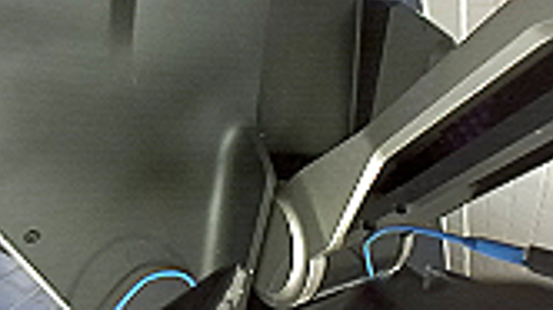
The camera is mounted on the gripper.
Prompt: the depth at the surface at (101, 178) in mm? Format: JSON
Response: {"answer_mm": 229}

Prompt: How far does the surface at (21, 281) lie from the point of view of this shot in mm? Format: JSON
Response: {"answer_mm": 486}

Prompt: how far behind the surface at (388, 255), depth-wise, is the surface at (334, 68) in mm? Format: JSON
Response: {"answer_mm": 79}

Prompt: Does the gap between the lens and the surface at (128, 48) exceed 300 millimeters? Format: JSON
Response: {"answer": false}

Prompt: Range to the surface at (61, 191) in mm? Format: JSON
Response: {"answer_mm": 215}

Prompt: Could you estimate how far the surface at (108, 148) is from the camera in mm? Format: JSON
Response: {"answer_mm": 229}

